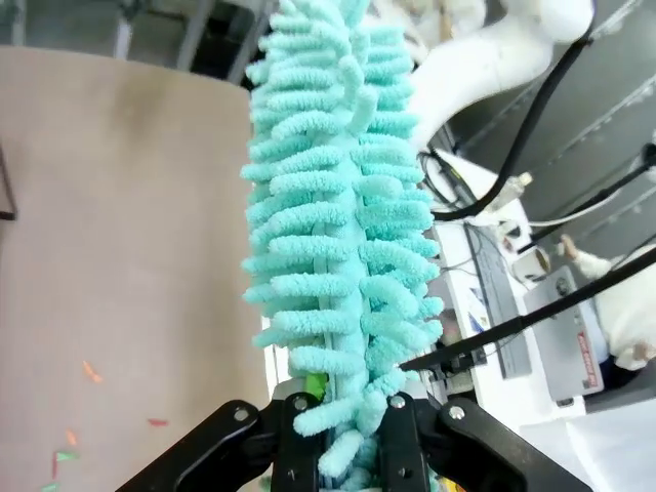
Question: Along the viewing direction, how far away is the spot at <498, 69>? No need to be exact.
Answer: 0.50 m

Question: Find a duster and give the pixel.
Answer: <339, 226>

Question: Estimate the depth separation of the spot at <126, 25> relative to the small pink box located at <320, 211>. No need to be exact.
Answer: I don't see the small pink box anywhere in the frame.

